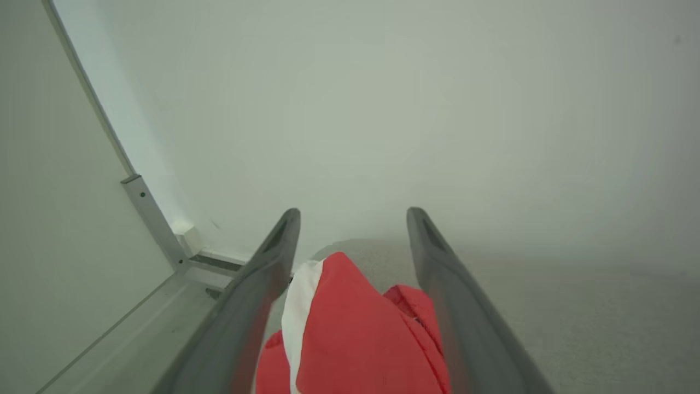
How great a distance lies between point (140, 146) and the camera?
66.6 centimetres

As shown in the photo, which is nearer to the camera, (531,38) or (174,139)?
(531,38)

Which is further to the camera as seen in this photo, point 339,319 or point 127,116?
point 127,116

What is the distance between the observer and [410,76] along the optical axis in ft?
1.337

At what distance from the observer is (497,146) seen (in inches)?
16.21

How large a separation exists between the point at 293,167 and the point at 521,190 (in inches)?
16.76

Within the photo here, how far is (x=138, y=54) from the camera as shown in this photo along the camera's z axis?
0.565 meters

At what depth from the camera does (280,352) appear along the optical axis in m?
0.237

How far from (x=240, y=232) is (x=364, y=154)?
43.7cm

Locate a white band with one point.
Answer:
[295, 312]

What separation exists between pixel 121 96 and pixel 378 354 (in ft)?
2.587

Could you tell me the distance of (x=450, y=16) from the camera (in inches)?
14.04

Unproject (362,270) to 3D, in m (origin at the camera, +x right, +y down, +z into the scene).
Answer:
(0.017, 0.084, 0.363)

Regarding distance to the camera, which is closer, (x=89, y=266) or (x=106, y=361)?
(x=89, y=266)

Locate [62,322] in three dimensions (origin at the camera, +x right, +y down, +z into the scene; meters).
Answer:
(-0.628, 0.250, 0.540)

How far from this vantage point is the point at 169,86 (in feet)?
1.892

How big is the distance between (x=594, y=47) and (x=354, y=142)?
1.171 feet

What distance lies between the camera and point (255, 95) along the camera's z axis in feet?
1.689
